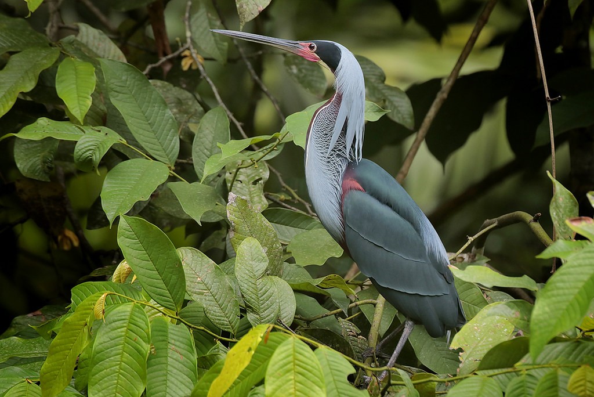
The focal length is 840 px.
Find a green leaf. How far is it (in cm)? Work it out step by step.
Pixel: (142, 109)
Edge pixels: (108, 59), (174, 163)
Apparent size = sqrt((174 - 108)**2 + (163 - 59)**2) = 123 px
True size ~ 18.3 cm
Depth = focal length * true size / apparent size = 840 * 18.3 / 123 = 125.0 cm
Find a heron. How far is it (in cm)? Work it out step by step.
Pixel: (369, 200)
Edge pixels: (291, 41), (438, 336)
Apparent size = sqrt((438 - 291)**2 + (336 - 41)**2) = 330 px
True size ~ 43.4 cm
Depth = focal length * true size / apparent size = 840 * 43.4 / 330 = 110.5 cm
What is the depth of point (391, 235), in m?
1.097
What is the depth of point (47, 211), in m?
1.444
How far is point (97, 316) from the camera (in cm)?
85.4
